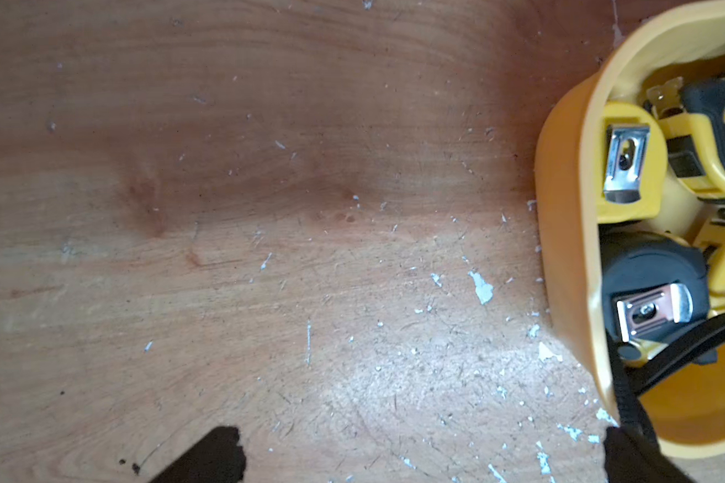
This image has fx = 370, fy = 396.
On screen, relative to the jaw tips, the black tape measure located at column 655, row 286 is higher.
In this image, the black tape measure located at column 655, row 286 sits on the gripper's right.
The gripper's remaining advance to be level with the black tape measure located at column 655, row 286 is 2.9 in.
